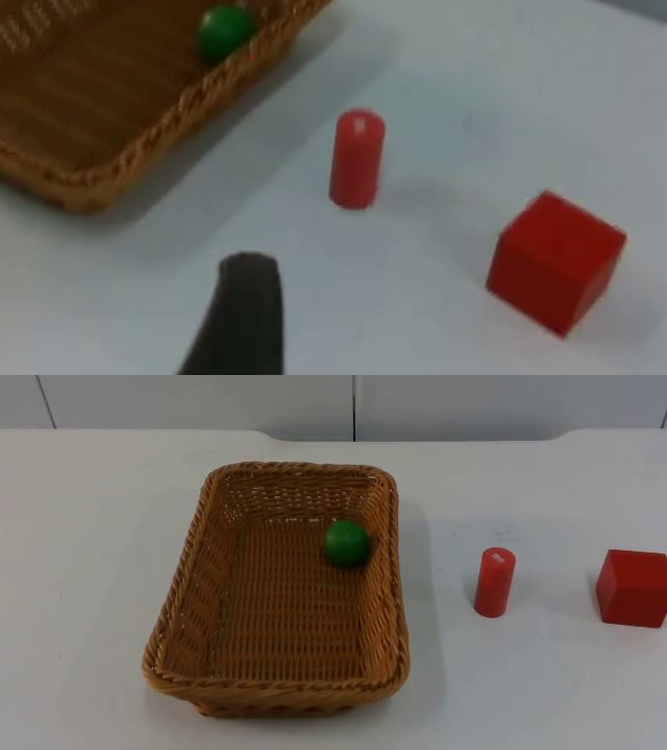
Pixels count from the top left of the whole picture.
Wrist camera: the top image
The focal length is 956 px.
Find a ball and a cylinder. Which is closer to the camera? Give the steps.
Ball: pixel (225, 33), depth ≈ 66.1 cm
Cylinder: pixel (356, 158), depth ≈ 56.3 cm
Depths: 56.3 < 66.1
Closer to the camera: cylinder
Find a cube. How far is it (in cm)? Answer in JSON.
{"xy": [555, 258], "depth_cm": 49.9}
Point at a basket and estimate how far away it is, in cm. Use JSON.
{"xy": [9, 150], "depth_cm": 54.5}
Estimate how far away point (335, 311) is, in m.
0.531
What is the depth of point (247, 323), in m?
0.097
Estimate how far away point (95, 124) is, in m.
0.640
